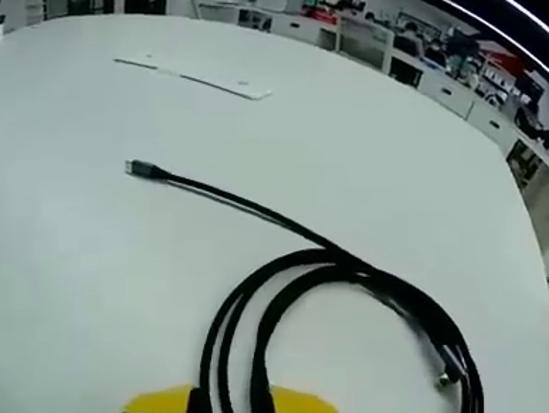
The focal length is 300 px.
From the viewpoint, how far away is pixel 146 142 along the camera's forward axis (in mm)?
246

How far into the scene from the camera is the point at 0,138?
0.721 ft

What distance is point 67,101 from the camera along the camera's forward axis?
0.968 ft

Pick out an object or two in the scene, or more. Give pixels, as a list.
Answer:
- black Type-C cable (355, 276)

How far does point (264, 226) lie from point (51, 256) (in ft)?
0.455

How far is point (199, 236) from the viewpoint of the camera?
18.0 cm

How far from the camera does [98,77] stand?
0.367 meters

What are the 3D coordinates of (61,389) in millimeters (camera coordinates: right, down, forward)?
(-95, 80, 90)

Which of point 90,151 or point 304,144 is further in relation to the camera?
point 304,144

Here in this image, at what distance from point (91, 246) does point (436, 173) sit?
384mm

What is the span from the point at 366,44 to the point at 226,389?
6.880 feet

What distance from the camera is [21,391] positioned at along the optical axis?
81mm

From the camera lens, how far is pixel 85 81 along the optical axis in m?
0.351

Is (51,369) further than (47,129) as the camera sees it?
No

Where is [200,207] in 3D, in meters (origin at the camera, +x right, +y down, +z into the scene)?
(-0.050, 0.000, 0.199)

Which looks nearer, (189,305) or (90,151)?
(189,305)

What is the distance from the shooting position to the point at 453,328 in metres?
0.158

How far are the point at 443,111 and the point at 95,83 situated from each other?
81.1 cm
